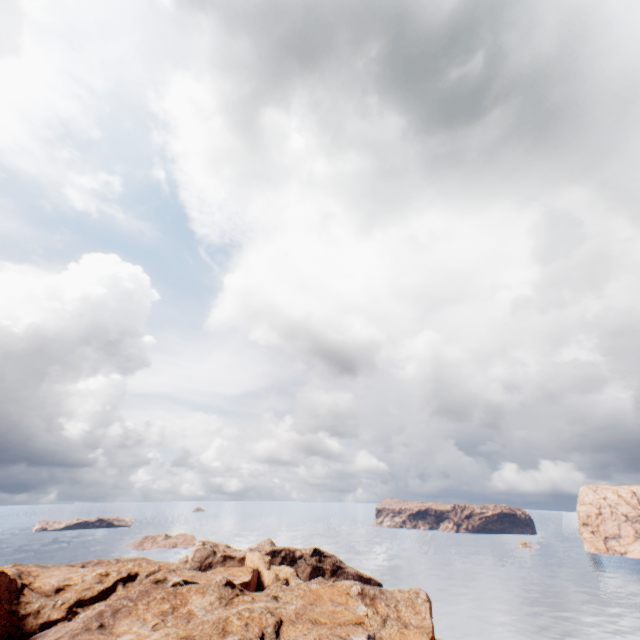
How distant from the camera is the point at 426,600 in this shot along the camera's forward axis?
59281 mm

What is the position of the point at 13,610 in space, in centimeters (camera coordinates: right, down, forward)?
(-4113, 3898, 4294)

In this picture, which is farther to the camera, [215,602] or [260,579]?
[260,579]

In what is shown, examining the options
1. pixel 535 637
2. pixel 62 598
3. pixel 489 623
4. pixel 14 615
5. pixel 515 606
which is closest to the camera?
pixel 14 615

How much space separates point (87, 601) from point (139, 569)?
13613 millimetres

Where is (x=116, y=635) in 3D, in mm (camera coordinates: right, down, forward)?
(-23450, 36356, 36875)

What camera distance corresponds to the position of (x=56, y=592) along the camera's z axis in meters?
53.2

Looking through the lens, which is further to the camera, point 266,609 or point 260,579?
point 260,579

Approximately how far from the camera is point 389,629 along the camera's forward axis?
173ft

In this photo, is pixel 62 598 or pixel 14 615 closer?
pixel 14 615

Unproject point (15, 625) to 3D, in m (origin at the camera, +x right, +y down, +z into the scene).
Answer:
(-38.78, 38.90, 40.75)

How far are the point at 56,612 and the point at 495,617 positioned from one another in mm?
85803

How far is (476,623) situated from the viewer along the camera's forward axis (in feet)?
226

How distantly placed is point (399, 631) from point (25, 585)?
196 ft

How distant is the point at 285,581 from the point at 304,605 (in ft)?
104

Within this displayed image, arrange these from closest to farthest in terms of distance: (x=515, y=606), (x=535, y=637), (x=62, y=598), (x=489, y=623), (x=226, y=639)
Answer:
(x=226, y=639), (x=62, y=598), (x=535, y=637), (x=489, y=623), (x=515, y=606)

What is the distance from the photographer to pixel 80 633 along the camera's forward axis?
1394 inches

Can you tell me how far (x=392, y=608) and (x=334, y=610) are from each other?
22551 millimetres

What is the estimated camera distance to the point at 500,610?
76.4 meters

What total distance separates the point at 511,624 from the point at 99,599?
8155 cm

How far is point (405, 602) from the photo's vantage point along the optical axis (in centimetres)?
5997

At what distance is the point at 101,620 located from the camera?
1539 inches

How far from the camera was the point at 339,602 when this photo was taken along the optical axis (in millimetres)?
46594
